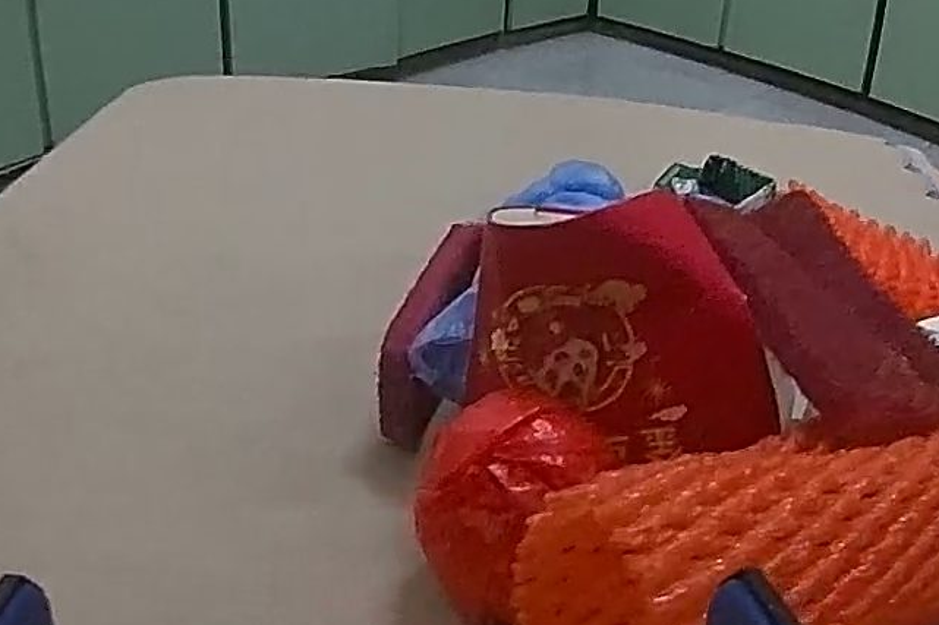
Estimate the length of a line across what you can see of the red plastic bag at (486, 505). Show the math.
Actual span ~ 5.0 cm
Edge pixels: (438, 580), (554, 403)
Span in pixels = sqrt((554 - 438)**2 + (580 - 403)**2) = 212 px
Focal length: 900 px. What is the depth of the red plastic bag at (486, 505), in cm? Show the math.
Depth = focal length * actual span / span in pixels = 900 * 5.0 / 212 = 21.2 cm
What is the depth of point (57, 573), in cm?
22.9
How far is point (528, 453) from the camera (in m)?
0.201
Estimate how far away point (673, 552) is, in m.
0.134
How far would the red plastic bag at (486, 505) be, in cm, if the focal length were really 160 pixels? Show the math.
Depth = focal length * actual span / span in pixels = 160 * 5.0 / 212 = 3.8 cm
